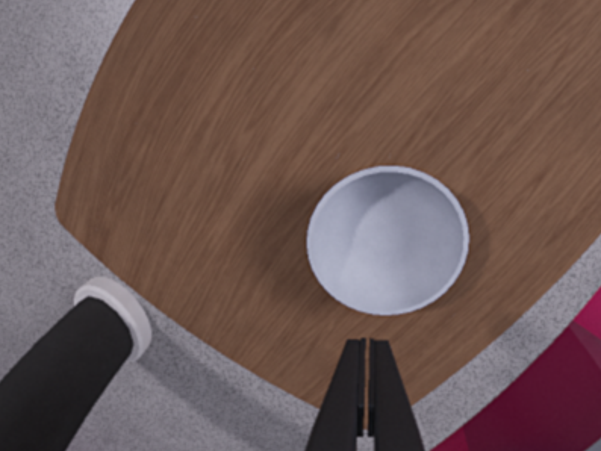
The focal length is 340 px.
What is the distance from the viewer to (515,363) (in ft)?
0.791

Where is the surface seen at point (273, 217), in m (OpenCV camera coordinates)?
(-0.019, -0.006, 0.232)

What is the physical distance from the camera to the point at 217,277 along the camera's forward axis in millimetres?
259

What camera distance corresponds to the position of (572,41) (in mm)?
147

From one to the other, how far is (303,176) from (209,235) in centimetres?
8.5

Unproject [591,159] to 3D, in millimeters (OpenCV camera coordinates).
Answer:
(203, -51, 170)

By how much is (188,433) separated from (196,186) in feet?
1.066

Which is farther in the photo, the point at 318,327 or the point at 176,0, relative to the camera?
the point at 318,327

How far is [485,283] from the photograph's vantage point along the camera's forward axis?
220 mm

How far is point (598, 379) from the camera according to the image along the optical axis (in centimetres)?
67.7

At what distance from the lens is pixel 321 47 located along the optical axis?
0.187 metres

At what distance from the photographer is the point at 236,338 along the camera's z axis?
0.279 m

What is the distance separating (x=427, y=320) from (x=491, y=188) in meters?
0.113

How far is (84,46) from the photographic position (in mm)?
213

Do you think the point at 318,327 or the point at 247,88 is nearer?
the point at 247,88

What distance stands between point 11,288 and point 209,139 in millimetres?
388
